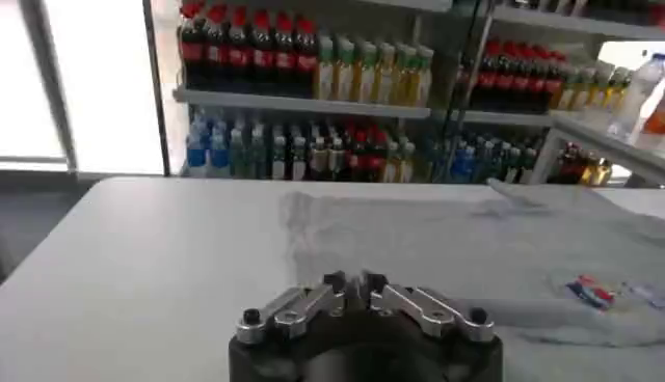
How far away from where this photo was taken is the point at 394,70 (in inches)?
47.21

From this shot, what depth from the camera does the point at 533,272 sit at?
37.2 cm

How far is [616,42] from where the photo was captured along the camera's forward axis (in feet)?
5.405

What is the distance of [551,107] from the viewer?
4.573ft

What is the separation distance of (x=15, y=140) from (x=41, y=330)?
200.2cm

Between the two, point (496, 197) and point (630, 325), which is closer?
point (630, 325)

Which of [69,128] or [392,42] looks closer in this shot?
[392,42]

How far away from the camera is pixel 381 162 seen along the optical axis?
4.376 ft

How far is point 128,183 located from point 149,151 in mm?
1513

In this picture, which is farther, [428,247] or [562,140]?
[562,140]

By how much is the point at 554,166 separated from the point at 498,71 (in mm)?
535

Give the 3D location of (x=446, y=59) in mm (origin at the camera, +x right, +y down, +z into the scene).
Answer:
(391, -471, 1184)

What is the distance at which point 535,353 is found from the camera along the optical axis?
0.913 ft

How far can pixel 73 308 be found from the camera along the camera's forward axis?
0.267 metres

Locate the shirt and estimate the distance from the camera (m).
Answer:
(468,239), 0.417 m

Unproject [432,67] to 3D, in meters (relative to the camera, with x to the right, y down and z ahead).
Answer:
(0.363, -0.466, 1.249)

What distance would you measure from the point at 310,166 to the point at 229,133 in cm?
32.0

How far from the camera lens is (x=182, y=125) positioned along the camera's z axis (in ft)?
4.577
